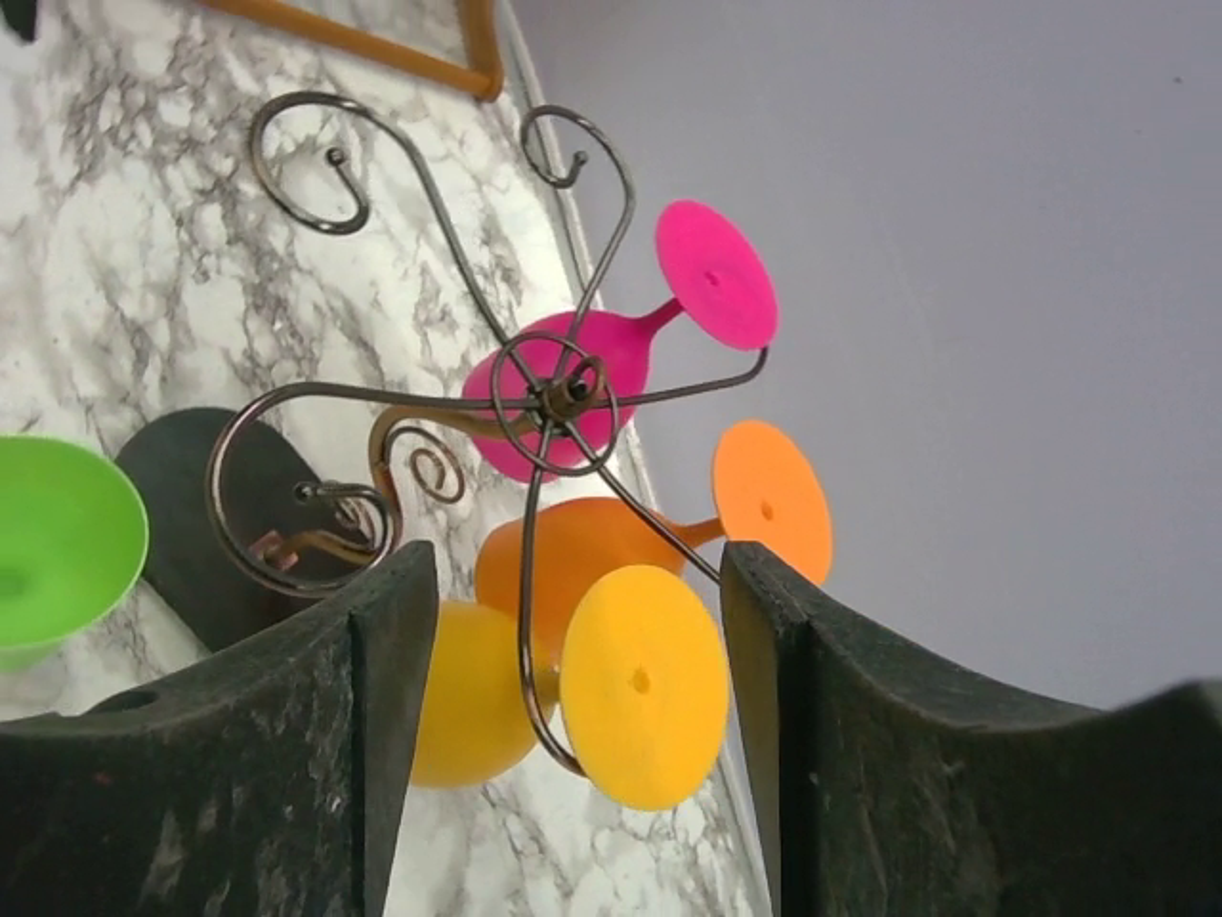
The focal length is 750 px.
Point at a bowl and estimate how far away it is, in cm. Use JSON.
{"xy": [73, 520], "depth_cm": 33.6}
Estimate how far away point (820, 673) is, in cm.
8.8
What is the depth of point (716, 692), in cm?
26.1
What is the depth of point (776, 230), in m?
0.648
